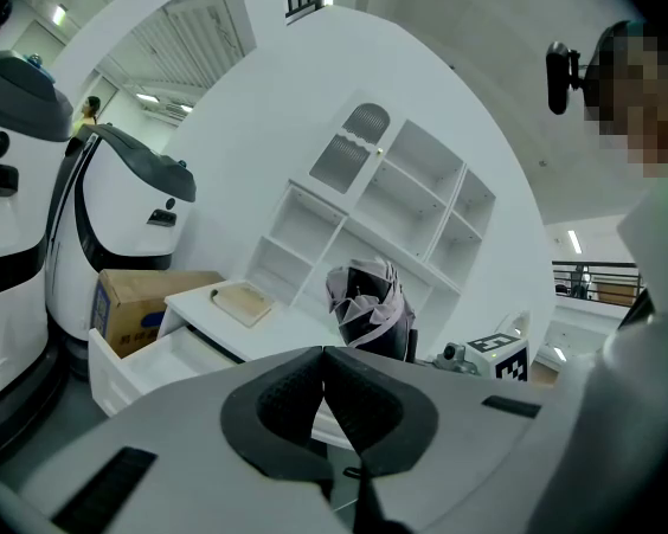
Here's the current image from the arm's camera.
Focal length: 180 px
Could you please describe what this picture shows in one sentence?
A wide-angle view past a dark gripper shows a white desk with an open drawer and shelves, a folded umbrella-like bundle, a cardboard box, white-and-black robots on the left, and a partly visible person on the right.
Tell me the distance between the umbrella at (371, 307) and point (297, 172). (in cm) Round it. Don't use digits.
Seventy-four centimetres
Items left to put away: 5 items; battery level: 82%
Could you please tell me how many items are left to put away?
There are 5 items left to put away.
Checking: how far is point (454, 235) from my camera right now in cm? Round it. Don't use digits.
Ninety-nine centimetres
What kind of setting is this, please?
A bright indoor room with white furniture
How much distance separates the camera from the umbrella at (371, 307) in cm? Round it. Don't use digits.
Seventeen centimetres
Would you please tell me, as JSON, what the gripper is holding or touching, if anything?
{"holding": null, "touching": null}
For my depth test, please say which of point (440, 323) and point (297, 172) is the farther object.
Point (440, 323)
